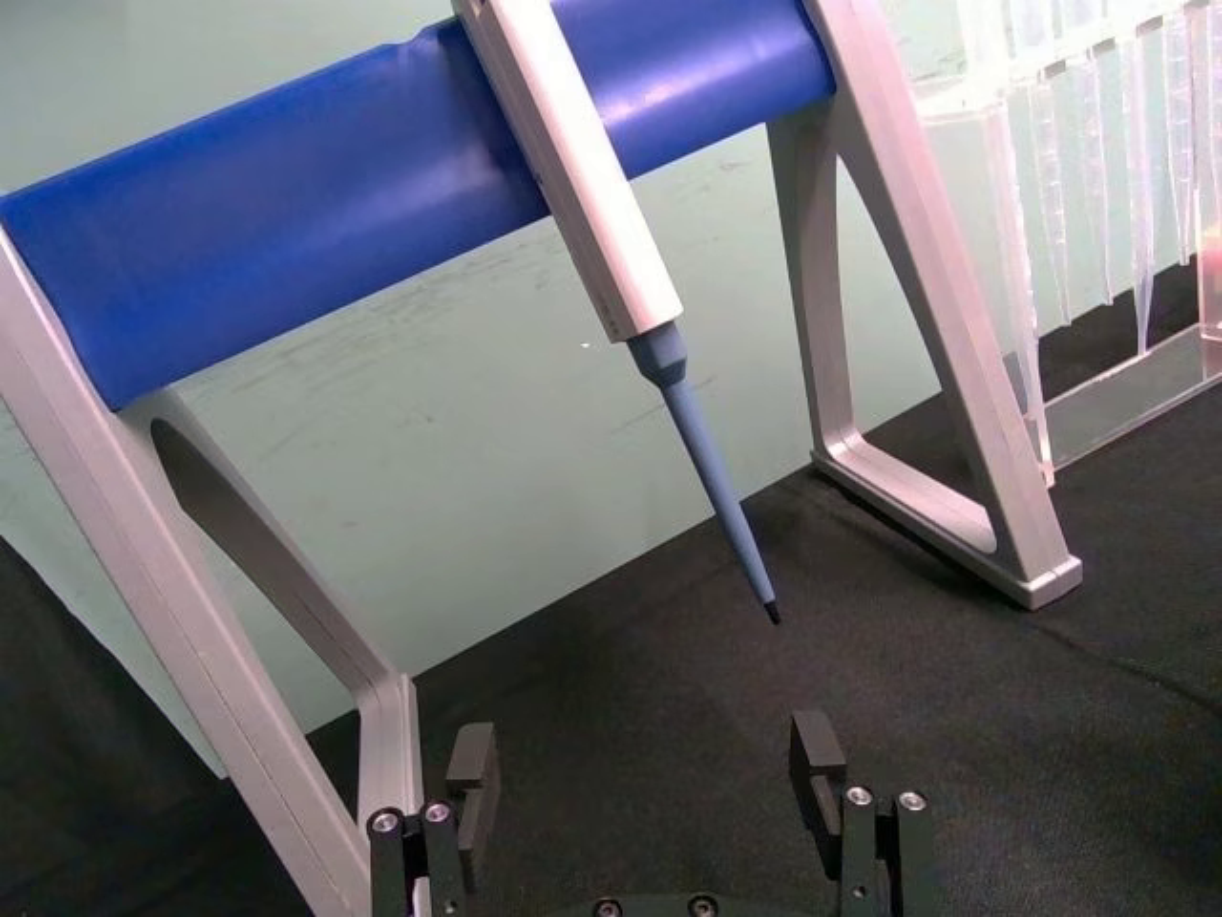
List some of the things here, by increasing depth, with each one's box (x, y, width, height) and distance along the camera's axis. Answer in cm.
white pipette: [453, 0, 326, 623], 20.9 cm
clear plastic tube: [983, 101, 71, 386], 32.8 cm
clear plastic tube: [1161, 10, 34, 256], 37.0 cm
clear plastic tube: [1119, 19, 36, 336], 37.7 cm

